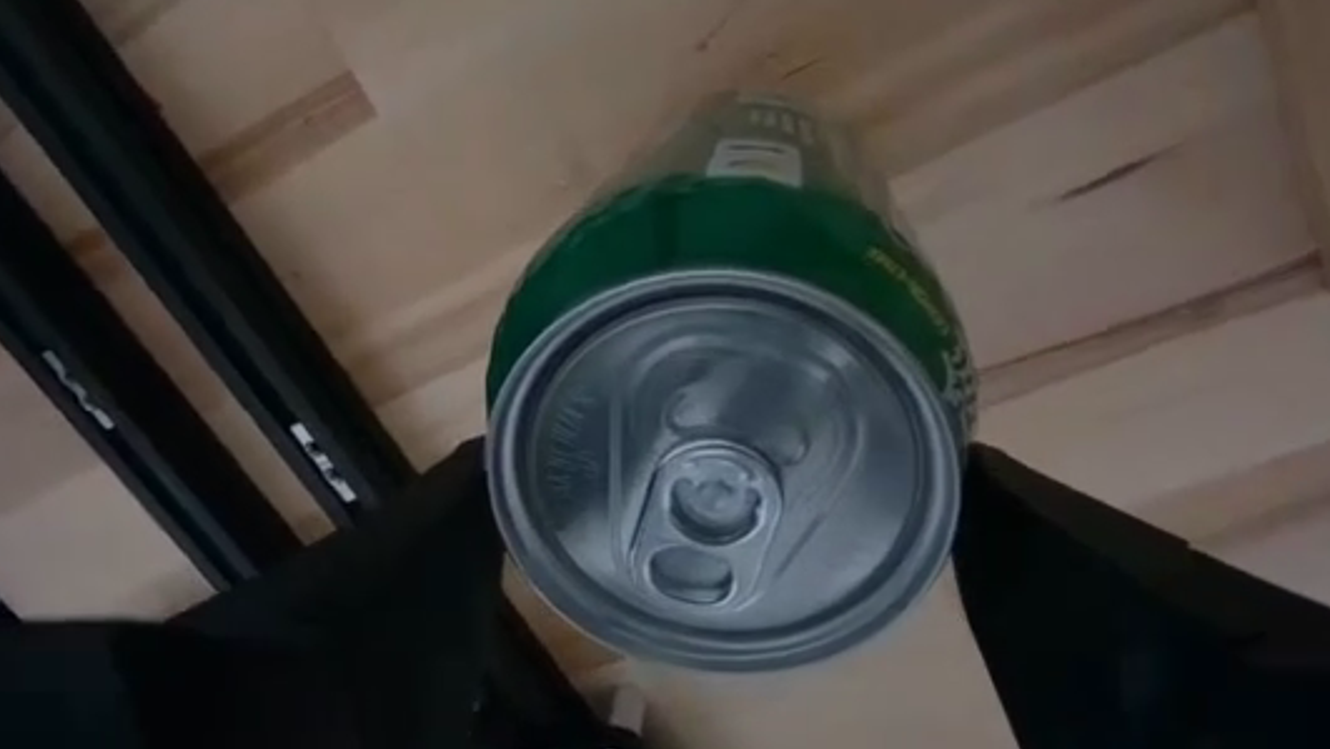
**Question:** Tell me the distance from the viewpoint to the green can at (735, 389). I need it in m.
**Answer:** 0.091

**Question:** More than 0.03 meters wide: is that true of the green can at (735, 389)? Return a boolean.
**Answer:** True

